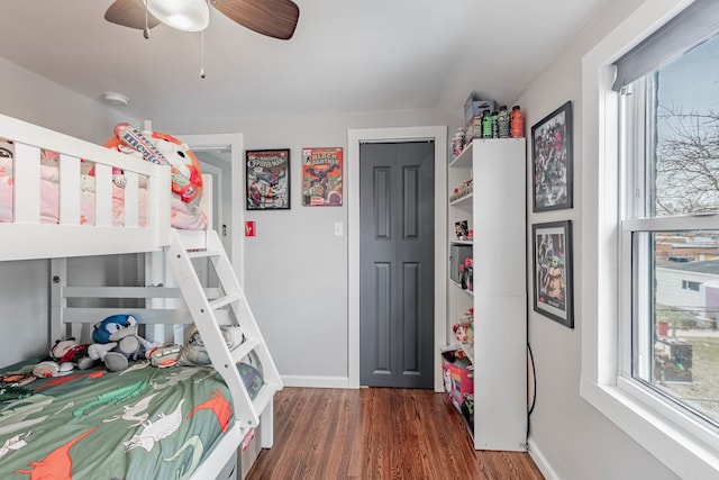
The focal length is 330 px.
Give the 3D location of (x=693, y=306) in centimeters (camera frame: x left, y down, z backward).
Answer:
(-102, 20, -102)

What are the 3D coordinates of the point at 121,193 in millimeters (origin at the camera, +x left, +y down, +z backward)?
(926, -180, -1300)

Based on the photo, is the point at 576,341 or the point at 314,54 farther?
the point at 314,54

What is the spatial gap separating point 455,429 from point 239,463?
1300 mm

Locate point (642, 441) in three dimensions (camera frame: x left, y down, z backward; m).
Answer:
(-0.91, 0.64, -1.07)

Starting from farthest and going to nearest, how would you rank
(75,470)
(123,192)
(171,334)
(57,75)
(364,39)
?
(171,334) → (57,75) → (364,39) → (123,192) → (75,470)

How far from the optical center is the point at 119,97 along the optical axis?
230 cm

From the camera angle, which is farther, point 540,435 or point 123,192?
point 540,435

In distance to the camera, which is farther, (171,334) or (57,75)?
(171,334)

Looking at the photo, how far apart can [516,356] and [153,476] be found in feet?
5.84

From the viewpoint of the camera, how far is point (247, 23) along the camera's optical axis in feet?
3.97

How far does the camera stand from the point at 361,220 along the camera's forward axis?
106 inches

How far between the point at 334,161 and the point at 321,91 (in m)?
0.57

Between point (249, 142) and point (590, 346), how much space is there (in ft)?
8.61

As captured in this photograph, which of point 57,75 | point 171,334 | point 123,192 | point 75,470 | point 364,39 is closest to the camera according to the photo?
point 75,470

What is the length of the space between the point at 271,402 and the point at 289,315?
2.95 ft

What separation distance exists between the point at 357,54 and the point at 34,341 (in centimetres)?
256

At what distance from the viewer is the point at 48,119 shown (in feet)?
6.93

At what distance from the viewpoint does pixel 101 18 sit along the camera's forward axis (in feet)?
4.91

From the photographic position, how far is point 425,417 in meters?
2.25

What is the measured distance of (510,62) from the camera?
1.72 m

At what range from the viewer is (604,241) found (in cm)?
131

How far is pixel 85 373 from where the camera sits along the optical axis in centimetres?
172
